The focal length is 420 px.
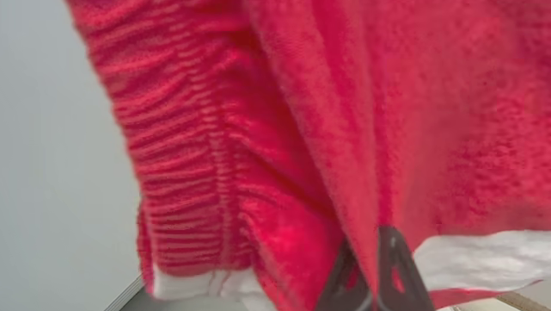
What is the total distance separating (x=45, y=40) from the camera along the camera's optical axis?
0.457m

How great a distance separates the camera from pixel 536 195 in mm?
119

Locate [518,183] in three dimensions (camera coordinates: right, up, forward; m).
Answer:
(0.075, -0.008, 0.119)

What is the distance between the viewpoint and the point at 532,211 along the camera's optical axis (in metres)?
0.121

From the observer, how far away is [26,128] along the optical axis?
1.526ft

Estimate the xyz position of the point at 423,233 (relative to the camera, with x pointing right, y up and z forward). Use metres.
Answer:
(0.046, -0.024, 0.125)

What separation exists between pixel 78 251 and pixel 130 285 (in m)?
0.089

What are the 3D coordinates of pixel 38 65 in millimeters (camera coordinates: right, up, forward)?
(-223, 84, 459)

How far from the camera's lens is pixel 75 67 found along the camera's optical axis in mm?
480

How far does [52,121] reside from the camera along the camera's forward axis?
0.480 metres

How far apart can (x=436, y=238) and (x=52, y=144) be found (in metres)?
0.454

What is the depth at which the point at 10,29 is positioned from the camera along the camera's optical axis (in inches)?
17.20

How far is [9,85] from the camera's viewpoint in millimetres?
447

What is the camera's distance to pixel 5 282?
0.485 m
